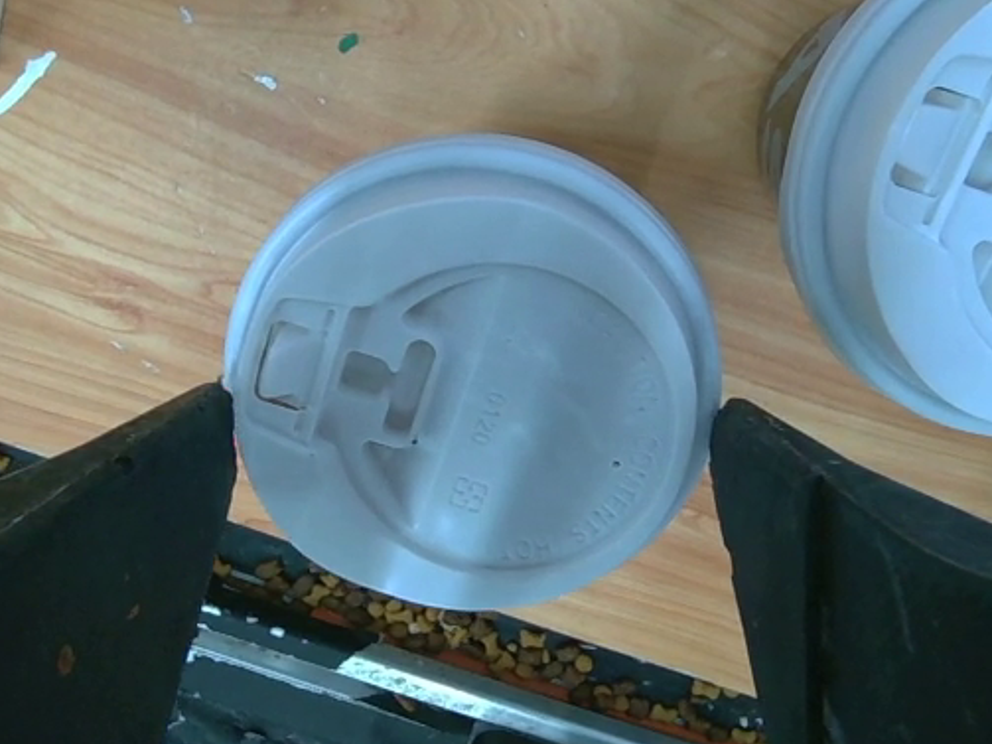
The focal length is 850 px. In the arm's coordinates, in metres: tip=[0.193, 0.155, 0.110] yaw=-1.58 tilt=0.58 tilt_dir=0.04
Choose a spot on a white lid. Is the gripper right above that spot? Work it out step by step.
White lid: at (476, 368)
Spot straight below the gripper: (470, 405)
Offset right in the image ≈ 0.002 m
Offset up in the image ≈ 0.010 m
Image right, in the arm's axes = (cos(yaw), sin(yaw)) = (cos(-1.58), sin(-1.58)) = (-0.009, -1.000)
Image up, in the arm's axes = (-sin(yaw), cos(yaw)) = (1.000, -0.009)
Move = offset right * image right + offset up * image up = 0.002 * (-0.009, -1.000) + 0.010 * (1.000, -0.009) = (0.010, -0.002) m
New position = tip + move = (0.193, 0.155) + (0.010, -0.002) = (0.203, 0.153) m
Distance to move = sqrt(0.010^2 + (-0.002)^2) = 0.010 m
Lined up (within 0.02 m)? 0.010 < 0.02, so yes
